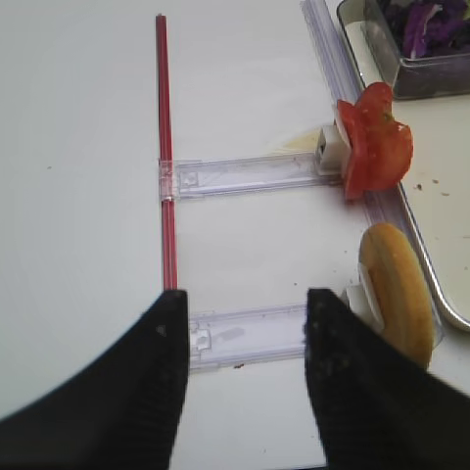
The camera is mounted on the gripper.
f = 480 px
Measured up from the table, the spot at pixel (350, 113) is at 53 millimetres.
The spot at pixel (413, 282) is 91 millimetres above the table.
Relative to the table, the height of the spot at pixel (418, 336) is 81 millimetres.
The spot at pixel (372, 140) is 47 millimetres above the table.
